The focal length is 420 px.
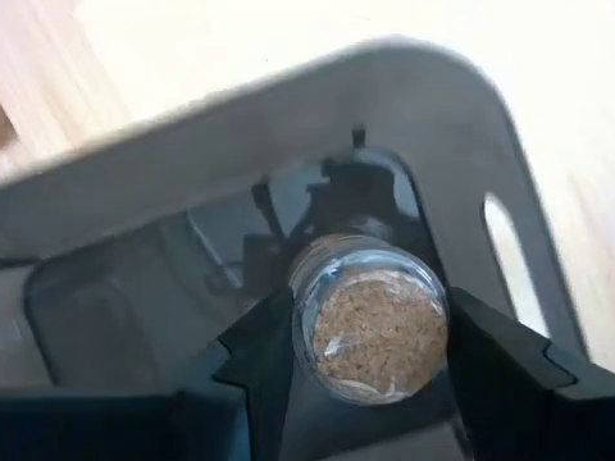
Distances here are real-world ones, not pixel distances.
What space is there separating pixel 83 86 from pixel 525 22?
17.9cm

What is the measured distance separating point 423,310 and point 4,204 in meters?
0.18

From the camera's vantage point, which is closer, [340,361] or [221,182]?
[340,361]

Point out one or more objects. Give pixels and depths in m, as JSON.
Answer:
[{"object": "cork-topped jar", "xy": [370, 322], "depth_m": 0.087}]

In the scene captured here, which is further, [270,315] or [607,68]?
[607,68]

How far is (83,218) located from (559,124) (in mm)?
196

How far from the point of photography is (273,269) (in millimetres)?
170

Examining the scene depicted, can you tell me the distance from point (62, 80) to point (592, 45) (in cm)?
21.2

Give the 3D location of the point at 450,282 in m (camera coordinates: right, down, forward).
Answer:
(0.057, 0.021, 0.161)

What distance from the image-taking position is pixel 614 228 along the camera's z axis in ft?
0.50

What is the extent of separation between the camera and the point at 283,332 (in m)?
0.08

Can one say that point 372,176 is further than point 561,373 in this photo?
Yes

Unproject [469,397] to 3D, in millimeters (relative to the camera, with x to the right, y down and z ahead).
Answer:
(34, 35, 86)

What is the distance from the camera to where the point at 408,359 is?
0.291ft

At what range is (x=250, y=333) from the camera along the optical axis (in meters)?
0.08

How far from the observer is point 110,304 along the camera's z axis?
17.9cm

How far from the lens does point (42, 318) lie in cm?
18.3

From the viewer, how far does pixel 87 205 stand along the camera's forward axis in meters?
0.18
